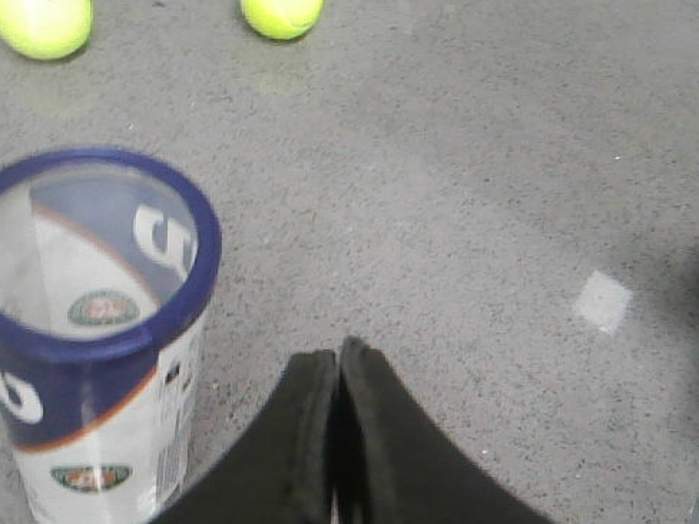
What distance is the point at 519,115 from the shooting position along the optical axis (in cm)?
58.8

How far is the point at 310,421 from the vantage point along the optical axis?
93 millimetres

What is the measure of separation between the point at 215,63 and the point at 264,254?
0.18 m

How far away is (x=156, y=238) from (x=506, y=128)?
0.40 metres

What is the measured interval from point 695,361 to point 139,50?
46.3 centimetres

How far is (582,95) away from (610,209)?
126mm

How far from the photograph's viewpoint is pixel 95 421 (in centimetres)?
22.4

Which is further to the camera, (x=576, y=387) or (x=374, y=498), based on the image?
(x=576, y=387)

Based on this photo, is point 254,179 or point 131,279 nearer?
point 131,279

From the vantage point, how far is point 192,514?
2.76 inches

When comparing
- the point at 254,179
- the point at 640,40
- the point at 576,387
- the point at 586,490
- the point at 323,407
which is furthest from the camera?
the point at 640,40

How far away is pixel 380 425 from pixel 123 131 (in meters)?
0.45

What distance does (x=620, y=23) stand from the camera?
0.69m

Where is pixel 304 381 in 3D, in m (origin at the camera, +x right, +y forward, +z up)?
(-0.007, 0.107, -0.018)

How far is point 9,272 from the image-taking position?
225 millimetres

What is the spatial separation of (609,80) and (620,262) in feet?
0.66

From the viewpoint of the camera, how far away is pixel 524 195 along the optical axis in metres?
0.54

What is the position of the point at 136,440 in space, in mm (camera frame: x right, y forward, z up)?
(-74, 246, -62)

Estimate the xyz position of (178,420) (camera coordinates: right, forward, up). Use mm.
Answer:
(-64, 266, -59)

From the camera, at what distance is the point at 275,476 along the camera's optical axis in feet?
0.26

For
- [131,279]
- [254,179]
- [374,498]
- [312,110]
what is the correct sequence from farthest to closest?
[312,110], [254,179], [131,279], [374,498]

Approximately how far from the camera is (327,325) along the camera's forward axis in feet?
1.46

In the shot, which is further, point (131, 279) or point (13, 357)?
point (131, 279)
